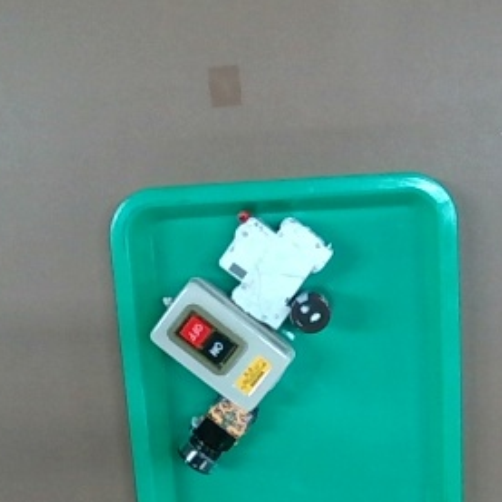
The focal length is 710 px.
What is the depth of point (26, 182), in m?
0.56
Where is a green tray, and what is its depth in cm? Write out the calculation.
Position in the image: (403, 452)
Endpoints: (125, 391), (461, 376)
Apparent size = sqrt((461 - 125)**2 + (391 - 376)**2) = 336 px
Real size ~ 26.5 cm
Depth = focal length * real size / apparent size = 710 * 26.5 / 336 = 56.0 cm
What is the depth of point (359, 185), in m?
0.52
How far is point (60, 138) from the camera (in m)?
0.55
